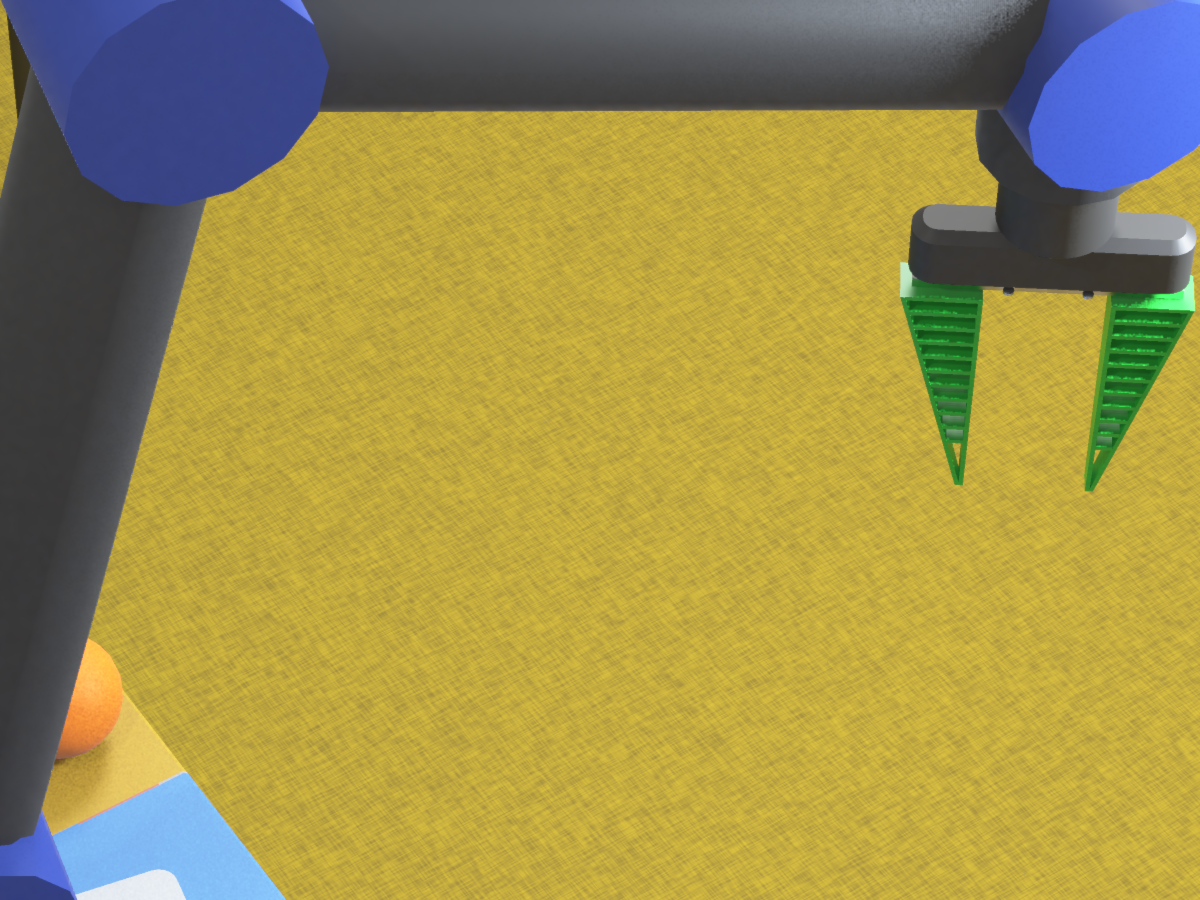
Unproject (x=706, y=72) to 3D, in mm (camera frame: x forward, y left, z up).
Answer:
(1559, -40, 142)

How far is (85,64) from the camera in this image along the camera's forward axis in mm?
1416

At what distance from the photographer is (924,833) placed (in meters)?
3.08

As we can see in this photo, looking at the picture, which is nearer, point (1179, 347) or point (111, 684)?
point (111, 684)

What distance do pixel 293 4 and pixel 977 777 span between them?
1764mm

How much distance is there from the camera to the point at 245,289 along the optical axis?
11.309 ft

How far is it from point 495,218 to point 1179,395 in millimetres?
595

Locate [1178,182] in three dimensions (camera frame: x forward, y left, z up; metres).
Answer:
(3.567, -0.498, 0.230)

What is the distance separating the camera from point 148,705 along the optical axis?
3.14 m

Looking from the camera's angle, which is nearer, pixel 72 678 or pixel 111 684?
pixel 72 678

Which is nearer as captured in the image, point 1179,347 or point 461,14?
point 461,14

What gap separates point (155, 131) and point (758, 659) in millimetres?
1780

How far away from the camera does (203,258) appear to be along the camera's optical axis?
347.1cm

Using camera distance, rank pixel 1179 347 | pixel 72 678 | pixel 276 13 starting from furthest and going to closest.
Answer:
pixel 1179 347
pixel 72 678
pixel 276 13

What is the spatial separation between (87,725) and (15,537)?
1.407 ft

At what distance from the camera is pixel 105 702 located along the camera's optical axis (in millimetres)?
2017

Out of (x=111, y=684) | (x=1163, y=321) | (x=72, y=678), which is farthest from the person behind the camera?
(x=111, y=684)

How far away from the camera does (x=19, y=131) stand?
4.939ft

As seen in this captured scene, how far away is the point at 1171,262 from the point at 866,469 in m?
1.57

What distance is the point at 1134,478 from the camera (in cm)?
332.7

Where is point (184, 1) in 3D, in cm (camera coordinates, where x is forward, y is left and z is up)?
(141.2, 14.2, 15.3)

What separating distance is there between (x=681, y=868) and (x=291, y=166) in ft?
2.67

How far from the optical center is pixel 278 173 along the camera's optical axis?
3.54m
